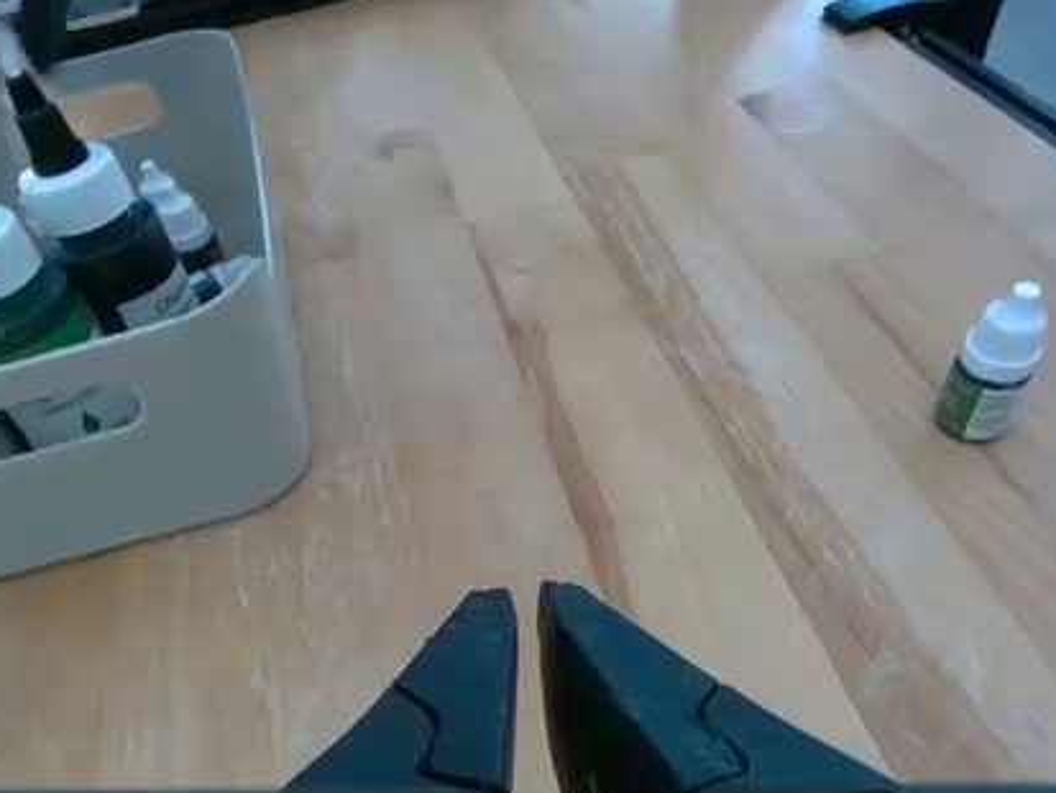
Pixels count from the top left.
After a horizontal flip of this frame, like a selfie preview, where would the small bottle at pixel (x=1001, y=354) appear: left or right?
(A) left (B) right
A

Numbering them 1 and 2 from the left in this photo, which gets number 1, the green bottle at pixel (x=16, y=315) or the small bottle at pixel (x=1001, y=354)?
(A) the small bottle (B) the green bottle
B

